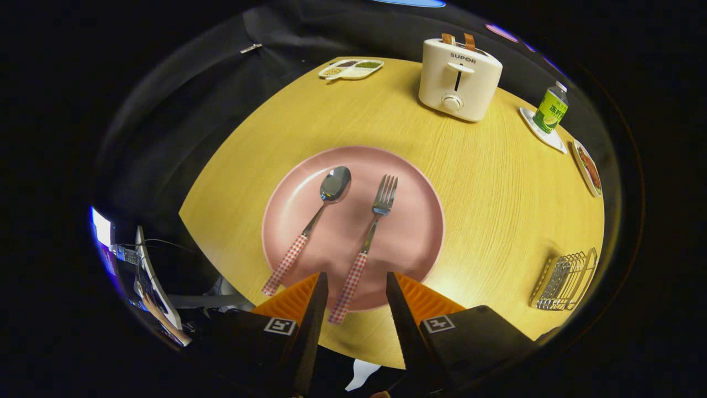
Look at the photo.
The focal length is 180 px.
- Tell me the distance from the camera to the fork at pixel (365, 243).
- about 0.188 m
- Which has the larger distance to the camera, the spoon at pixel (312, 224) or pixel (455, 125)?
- pixel (455, 125)
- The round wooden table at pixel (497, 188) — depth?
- about 0.196 m
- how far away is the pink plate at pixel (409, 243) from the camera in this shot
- about 0.187 m
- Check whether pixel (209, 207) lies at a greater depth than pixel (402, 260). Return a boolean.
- true
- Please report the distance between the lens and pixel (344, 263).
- about 0.191 m
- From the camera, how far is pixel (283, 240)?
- about 0.204 m
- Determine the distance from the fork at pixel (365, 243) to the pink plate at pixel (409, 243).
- about 0.047 m
